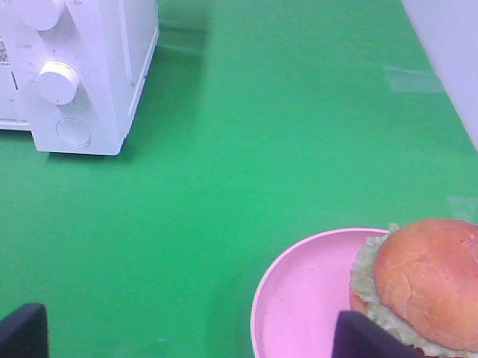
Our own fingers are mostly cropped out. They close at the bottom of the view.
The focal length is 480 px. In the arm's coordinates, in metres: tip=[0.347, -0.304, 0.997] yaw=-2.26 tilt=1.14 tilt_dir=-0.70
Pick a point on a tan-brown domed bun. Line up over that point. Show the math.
Tan-brown domed bun: at (443, 283)
Where the gripper would land: below the image
Offset right in the image ≈ 0.170 m
Offset up in the image ≈ 0.127 m
Image right, in the arm's axes = (cos(yaw), sin(yaw)) = (cos(-2.26), sin(-2.26)) = (-0.636, -0.772)
Image up, in the arm's axes = (-sin(yaw), cos(yaw)) = (0.772, -0.636)
Move = offset right × image right + offset up × image up = 0.170 × (-0.636, -0.772) + 0.127 × (0.772, -0.636) = (-0.010, -0.212) m
Target = tip + move = (0.347, -0.304) + (-0.010, -0.212) = (0.337, -0.516) m
Length of the move = √((-0.010)² + (-0.212)²) = 0.212 m
Lined up to begin with (within 0.02 m)? 0.212 ≥ 0.02, so no
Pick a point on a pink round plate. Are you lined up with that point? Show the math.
Pink round plate: at (302, 319)
Where the gripper would land: below the image
Offset right in the image ≈ 0.098 m
Offset up in the image ≈ 0.153 m
Image right, in the arm's axes = (cos(yaw), sin(yaw)) = (cos(-2.26), sin(-2.26)) = (-0.636, -0.772)
Image up, in the arm's axes = (-sin(yaw), cos(yaw)) = (0.772, -0.636)
Move = offset right × image right + offset up × image up = 0.098 × (-0.636, -0.772) + 0.153 × (0.772, -0.636) = (0.056, -0.173) m
Target = tip + move = (0.347, -0.304) + (0.056, -0.173) = (0.403, -0.477) m
Length of the move = √(0.056² + (-0.173)²) = 0.182 m
Lined up (within 0.02 m)? 0.182 ≥ 0.02, so no
